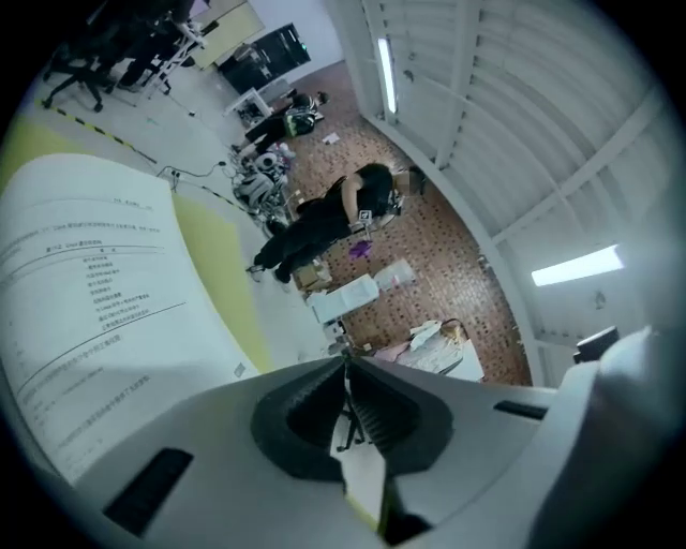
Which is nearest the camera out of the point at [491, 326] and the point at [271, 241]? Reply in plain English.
The nearer one is the point at [271, 241].
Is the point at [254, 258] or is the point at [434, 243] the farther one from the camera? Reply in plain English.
The point at [434, 243] is farther.
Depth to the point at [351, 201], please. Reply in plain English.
Around 0.95 meters.
